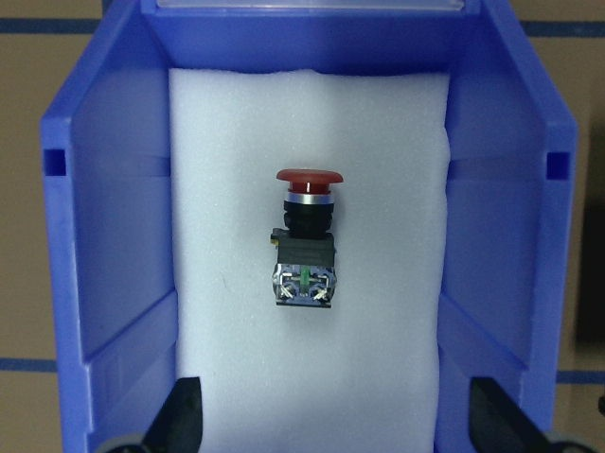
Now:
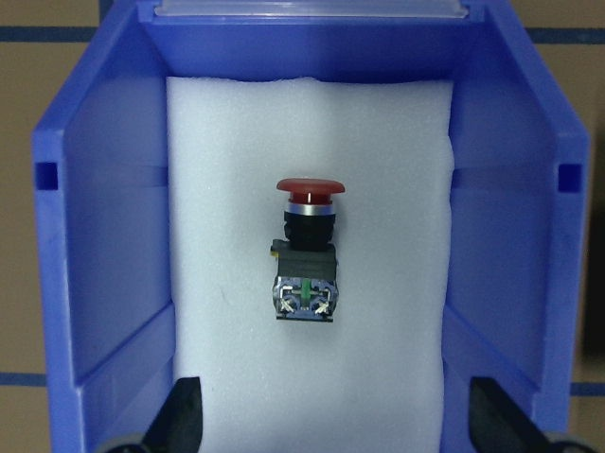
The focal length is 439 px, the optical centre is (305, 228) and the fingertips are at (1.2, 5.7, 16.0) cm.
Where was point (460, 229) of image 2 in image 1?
[455, 218]
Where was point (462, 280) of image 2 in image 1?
[457, 268]
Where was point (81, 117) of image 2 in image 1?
[87, 107]
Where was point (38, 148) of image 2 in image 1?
[46, 135]
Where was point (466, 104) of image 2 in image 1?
[462, 97]
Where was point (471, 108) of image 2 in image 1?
[467, 100]
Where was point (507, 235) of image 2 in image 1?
[499, 222]
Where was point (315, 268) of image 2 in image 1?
[314, 256]
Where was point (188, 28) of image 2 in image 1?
[190, 20]
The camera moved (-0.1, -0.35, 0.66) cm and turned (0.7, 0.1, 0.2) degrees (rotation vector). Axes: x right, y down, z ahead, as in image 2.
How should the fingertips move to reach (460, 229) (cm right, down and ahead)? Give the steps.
Match in image 1: (455, 218)
Lens distortion: small
Without the rotation = (455, 218) rotated by (-0.7, -0.1, -0.2) degrees = (454, 223)
Disparity in x = 454 − 460 = -6 px, too small to triangulate
Depth by eye ≈ 25.1 cm
Right of the camera = (x − centre x) × depth / focal length = (460 − 305) × 25.1 / 439 = 8.9 cm
Down from the camera = (y − centre y) × depth / focal length = (229 − 228) × 25.1 / 439 = 0.1 cm
From the fingertips = (right, down, depth) − fingertips = (8.9, 0.1, 25.1) − (1.2, 5.7, 16.0) = (7.7, -5.6, 9.1) cm
Between the fingers? no
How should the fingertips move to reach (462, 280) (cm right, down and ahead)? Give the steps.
Match in image 1: (457, 268)
Lens distortion: small
Without the rotation = (457, 268) rotated by (-0.7, -0.1, -0.2) degrees = (456, 273)
Disparity in y = 273 − 280 = -7 px, too small to triangulate
Depth by eye ≈ 24.7 cm
Right of the camera = (x − centre x) × depth / focal length = (462 − 305) × 24.7 / 439 = 8.8 cm
Down from the camera = (y − centre y) × depth / focal length = (280 − 228) × 24.7 / 439 = 2.9 cm
From the fingertips = (right, down, depth) − fingertips = (8.8, 2.9, 24.7) − (1.2, 5.7, 16.0) = (7.6, -2.8, 8.7) cm
Between the fingers? no
